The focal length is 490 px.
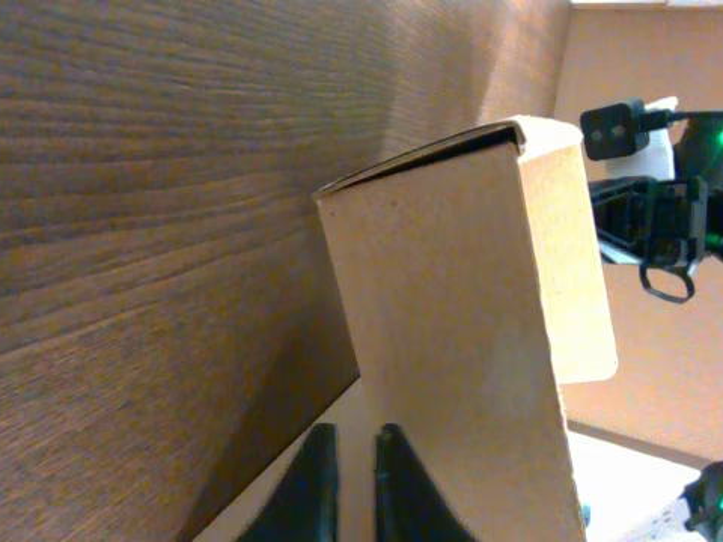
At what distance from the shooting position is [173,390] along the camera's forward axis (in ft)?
0.478

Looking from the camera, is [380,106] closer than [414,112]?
Yes

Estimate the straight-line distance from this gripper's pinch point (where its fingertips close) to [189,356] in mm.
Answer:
75

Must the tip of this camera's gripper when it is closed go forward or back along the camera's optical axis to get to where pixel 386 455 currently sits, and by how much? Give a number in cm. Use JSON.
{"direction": "back", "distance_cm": 1.8}

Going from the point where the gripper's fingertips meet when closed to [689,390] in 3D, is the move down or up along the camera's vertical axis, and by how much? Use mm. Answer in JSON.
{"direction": "down", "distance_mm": 165}

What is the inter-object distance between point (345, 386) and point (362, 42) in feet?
0.555

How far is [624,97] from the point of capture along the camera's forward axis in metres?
0.766

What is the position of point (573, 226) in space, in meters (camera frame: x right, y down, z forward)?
(0.113, -0.024, 0.261)

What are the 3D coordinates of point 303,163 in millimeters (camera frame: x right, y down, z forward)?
(-22, -41, 185)

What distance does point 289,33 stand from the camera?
0.162 metres

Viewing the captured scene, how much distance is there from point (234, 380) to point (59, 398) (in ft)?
0.215

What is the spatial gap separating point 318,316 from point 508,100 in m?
0.374

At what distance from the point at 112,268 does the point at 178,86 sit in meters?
0.049

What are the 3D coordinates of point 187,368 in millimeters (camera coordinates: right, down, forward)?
(-53, 30, 149)

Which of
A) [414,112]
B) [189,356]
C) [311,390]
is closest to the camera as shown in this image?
[189,356]

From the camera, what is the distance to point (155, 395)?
5.50 inches

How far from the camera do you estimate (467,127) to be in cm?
38.1

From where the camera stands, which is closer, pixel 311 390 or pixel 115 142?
pixel 115 142

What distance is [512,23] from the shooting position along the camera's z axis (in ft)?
1.471

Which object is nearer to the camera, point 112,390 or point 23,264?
point 23,264

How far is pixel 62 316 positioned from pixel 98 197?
0.028m

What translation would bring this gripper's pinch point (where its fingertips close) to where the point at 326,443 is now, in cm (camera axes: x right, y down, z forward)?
(-0.6, -0.5, -1.3)

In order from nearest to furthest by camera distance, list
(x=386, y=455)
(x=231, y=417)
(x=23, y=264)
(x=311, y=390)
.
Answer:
(x=386, y=455)
(x=23, y=264)
(x=231, y=417)
(x=311, y=390)

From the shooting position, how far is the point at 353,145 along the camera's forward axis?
0.217 metres

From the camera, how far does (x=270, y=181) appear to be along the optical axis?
0.553 ft

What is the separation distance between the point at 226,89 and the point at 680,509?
57.8 centimetres

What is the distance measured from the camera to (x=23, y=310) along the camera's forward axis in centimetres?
10.1
